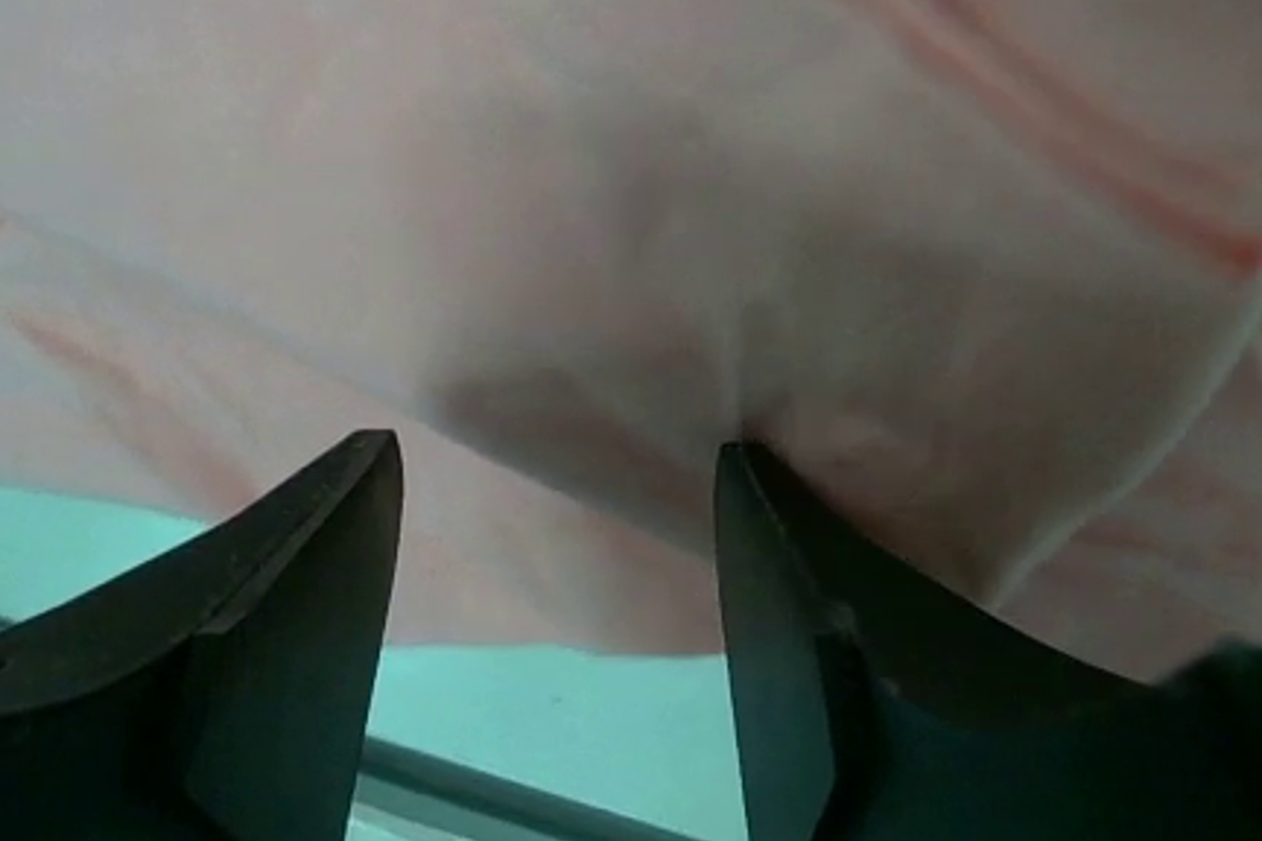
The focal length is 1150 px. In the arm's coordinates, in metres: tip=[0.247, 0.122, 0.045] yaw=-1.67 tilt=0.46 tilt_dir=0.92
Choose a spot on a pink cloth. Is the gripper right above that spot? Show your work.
Pink cloth: at (579, 56)
Spot straight below the gripper: (597, 407)
Gap right in the image ≈ -0.004 m
Gap up in the image ≈ 0.049 m
Image right, in the arm's axes = (cos(yaw), sin(yaw)) = (cos(-1.67), sin(-1.67)) = (-0.099, -0.995)
Image up, in the arm's axes = (-sin(yaw), cos(yaw)) = (0.995, -0.099)
Move = gap right * image right + gap up * image up = -0.004 * (-0.099, -0.995) + 0.049 * (0.995, -0.099) = (0.049, -0.001) m
New position = tip + move = (0.247, 0.122) + (0.049, -0.001) = (0.296, 0.121) m
Length of the move = sqrt(0.049^2 + (-0.001)^2) = 0.049 m
Lined up (within 0.02 m)? 0.049 >= 0.02, so no
